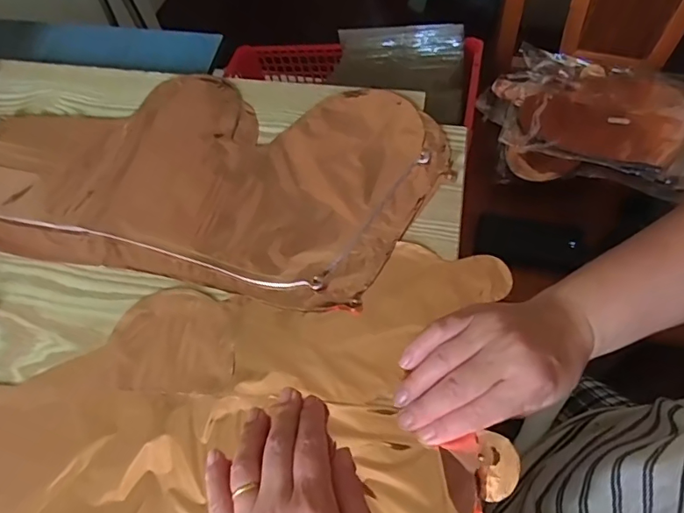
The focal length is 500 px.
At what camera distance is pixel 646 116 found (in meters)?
0.797

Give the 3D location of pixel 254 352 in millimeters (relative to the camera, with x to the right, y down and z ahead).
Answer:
(-64, 71, 374)

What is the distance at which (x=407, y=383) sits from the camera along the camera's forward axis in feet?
1.109

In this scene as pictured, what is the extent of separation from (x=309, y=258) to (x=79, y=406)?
196mm

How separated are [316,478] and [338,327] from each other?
0.116 metres

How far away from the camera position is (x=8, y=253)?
0.435 meters

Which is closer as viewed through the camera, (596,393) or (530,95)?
(596,393)

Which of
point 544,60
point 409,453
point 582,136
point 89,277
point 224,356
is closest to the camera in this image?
point 409,453

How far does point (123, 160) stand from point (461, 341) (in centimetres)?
34.2

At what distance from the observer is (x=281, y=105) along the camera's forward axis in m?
0.499

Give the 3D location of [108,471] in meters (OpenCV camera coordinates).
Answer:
(-0.154, 0.142, 0.341)

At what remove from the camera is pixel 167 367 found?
0.372 m

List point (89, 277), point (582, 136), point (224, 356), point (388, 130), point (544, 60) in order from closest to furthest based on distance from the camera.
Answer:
point (224, 356), point (89, 277), point (388, 130), point (582, 136), point (544, 60)

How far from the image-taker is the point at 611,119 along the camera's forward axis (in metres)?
0.797

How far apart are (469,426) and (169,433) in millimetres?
202

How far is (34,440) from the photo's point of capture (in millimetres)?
356

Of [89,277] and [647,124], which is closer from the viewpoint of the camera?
[89,277]

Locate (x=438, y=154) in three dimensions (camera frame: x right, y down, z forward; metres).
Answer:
(0.087, -0.092, 0.450)

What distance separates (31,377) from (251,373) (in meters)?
0.164

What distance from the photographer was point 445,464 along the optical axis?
31.9cm

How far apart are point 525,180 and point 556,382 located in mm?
557

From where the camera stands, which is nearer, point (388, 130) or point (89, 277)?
point (89, 277)

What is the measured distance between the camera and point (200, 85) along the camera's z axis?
51.5 cm
